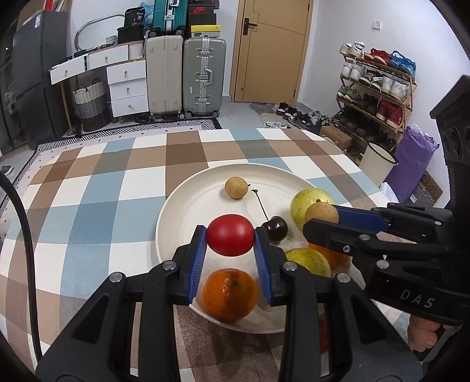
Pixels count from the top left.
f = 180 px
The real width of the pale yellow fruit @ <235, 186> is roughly 2.8 cm.
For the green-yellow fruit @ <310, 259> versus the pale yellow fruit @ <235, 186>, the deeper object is the pale yellow fruit.
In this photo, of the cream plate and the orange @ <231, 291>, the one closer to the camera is the orange.
